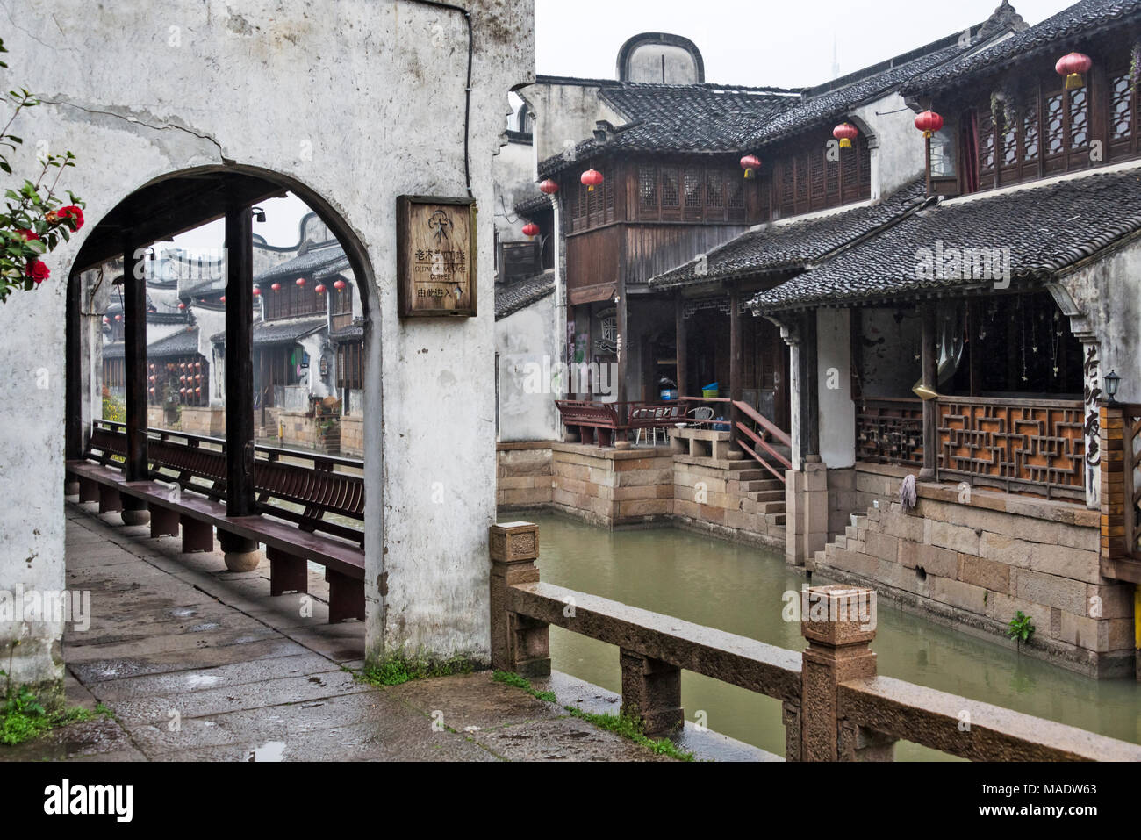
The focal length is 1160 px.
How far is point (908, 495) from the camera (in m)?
12.758
